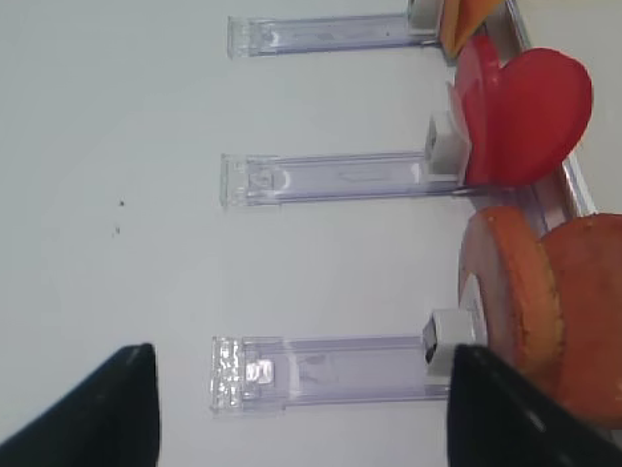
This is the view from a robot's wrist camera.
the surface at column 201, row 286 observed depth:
36.7 cm.
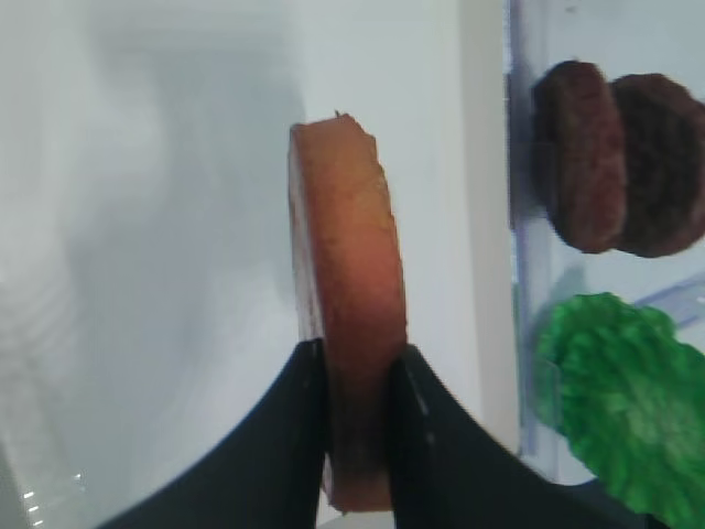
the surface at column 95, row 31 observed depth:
20.6 cm.
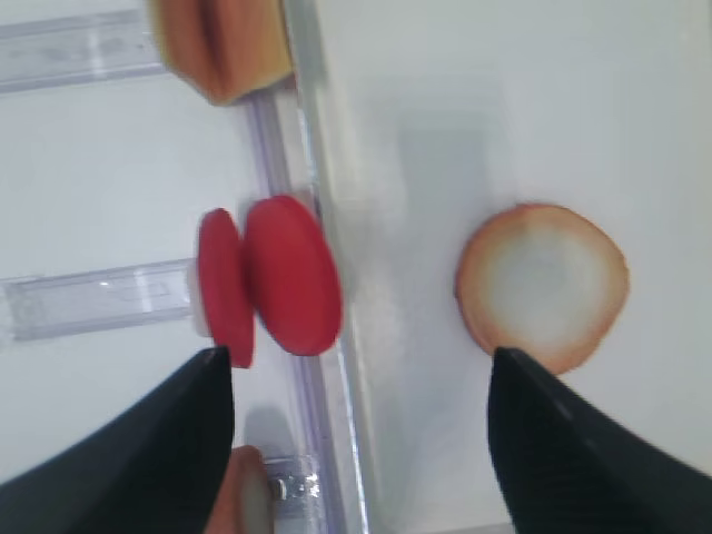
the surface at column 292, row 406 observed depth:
33.0 cm.
